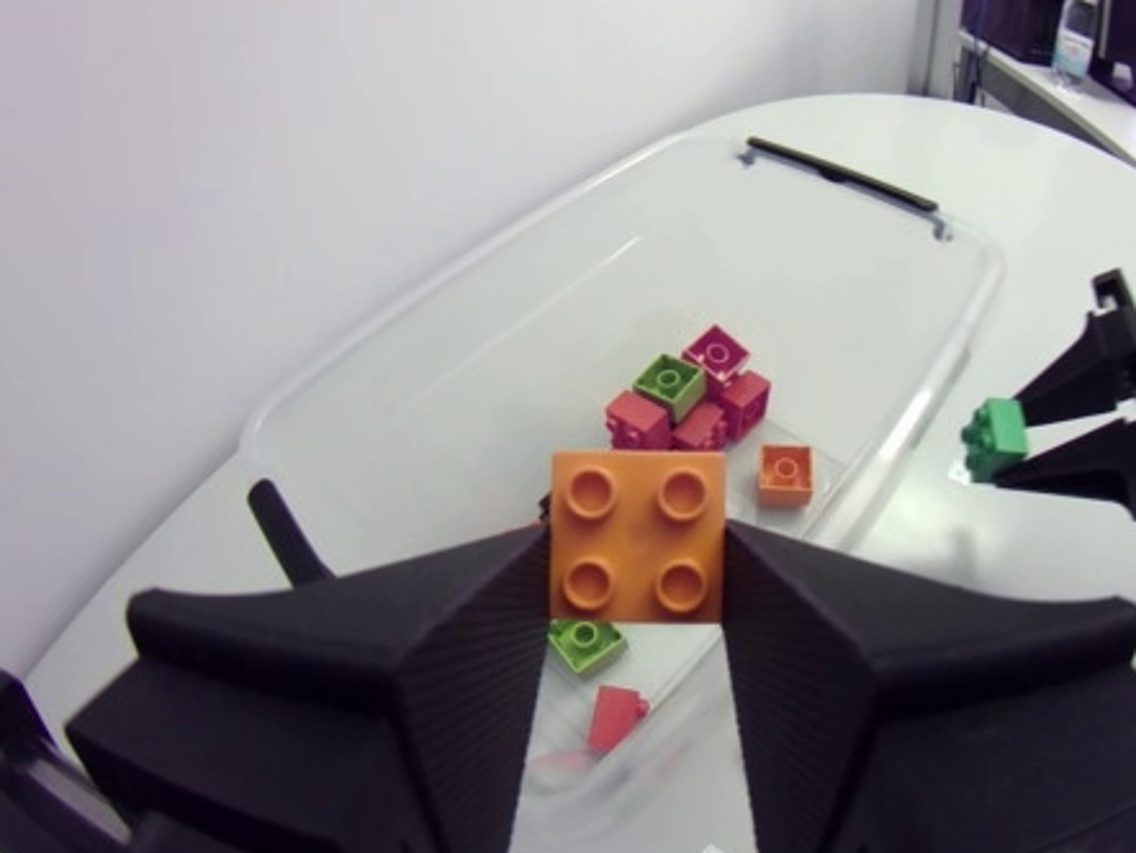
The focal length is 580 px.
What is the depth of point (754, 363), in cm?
38.0
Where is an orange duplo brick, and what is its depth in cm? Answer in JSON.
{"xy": [638, 502], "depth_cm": 10.2}
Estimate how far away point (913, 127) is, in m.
0.686
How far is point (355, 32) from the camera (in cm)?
35.0
